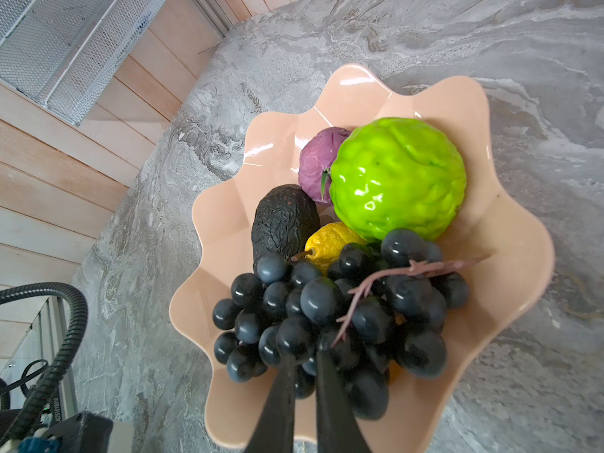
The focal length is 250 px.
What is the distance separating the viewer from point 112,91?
1.804 ft

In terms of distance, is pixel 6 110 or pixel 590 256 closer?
pixel 590 256

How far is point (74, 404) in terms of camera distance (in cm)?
35.6

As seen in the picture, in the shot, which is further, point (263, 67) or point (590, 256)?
point (263, 67)

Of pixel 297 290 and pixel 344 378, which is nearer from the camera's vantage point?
pixel 344 378

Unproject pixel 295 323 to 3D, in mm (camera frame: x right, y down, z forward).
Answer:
(-3, 39, 110)

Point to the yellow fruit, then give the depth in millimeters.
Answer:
[331, 239], 163 millimeters

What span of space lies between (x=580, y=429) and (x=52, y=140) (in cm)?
78.8

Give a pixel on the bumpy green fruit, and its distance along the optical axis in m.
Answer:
(396,176), 0.123 m

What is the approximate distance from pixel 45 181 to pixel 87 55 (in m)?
0.27

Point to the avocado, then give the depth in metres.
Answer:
[283,220], 0.193 metres

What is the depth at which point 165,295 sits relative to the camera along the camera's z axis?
339 mm

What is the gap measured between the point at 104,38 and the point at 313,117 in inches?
17.57

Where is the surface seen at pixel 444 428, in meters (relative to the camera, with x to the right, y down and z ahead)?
(0.081, 0.107, 0.145)

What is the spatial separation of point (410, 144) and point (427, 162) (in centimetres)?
1.2

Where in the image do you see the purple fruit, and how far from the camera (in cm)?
(315, 164), 18.7 cm

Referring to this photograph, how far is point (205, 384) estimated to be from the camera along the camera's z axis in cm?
24.8

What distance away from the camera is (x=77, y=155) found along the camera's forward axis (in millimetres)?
543

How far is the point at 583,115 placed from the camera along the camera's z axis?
0.16 metres

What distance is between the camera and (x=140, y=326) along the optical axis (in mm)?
343

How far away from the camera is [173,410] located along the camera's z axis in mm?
257
